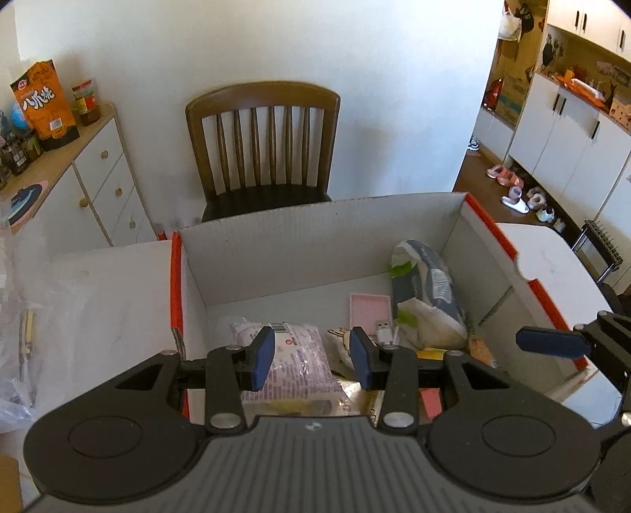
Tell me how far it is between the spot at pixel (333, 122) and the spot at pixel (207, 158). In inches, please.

15.8 in

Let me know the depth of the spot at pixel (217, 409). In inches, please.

2.5 in

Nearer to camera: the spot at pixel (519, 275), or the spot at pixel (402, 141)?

The spot at pixel (519, 275)

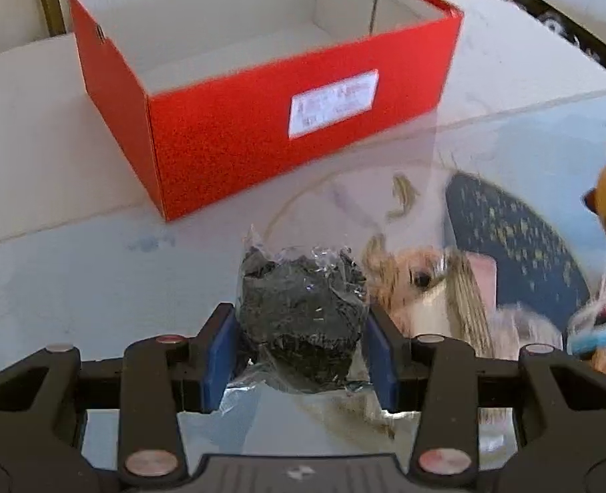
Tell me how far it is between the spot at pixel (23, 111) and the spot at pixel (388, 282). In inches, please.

14.8 in

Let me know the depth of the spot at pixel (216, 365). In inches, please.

4.3 in

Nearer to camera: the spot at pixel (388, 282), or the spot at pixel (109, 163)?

The spot at pixel (388, 282)

